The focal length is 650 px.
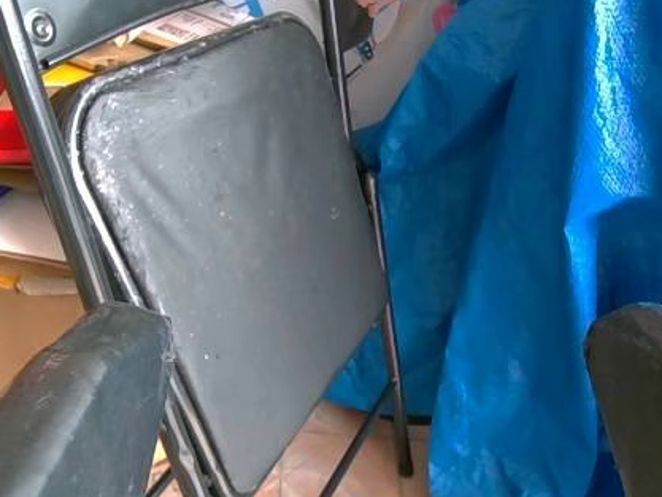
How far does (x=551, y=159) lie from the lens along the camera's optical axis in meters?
0.566

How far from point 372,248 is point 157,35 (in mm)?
336

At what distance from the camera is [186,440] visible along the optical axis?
1.623 feet

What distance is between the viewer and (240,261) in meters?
0.540

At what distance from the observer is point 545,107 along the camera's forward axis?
0.564m

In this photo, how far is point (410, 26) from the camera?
32.13 inches

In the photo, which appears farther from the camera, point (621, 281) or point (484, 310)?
point (484, 310)

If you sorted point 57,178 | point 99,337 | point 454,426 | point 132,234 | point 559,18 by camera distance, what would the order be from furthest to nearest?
1. point 454,426
2. point 559,18
3. point 132,234
4. point 57,178
5. point 99,337

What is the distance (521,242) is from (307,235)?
20.6cm

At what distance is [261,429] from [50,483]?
0.522 metres

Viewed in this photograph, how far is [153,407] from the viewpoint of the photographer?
0.090 m

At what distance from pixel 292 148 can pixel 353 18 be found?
11.27 inches

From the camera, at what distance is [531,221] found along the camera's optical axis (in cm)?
60.4

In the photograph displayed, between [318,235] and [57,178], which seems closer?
[57,178]

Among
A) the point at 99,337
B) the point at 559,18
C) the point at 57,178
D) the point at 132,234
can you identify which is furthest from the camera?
the point at 559,18

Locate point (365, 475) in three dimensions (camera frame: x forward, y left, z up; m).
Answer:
(0.874, -0.049, -0.313)

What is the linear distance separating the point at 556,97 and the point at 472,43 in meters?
0.132

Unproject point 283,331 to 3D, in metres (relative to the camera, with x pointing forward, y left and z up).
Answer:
(0.590, 0.043, -0.076)

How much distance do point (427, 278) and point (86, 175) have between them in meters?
0.486

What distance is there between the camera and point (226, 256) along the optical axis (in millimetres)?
527

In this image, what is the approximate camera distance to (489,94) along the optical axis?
2.116ft

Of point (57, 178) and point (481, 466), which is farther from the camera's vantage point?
point (481, 466)

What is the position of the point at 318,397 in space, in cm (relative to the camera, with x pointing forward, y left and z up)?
(64.9, 1.3, -15.2)
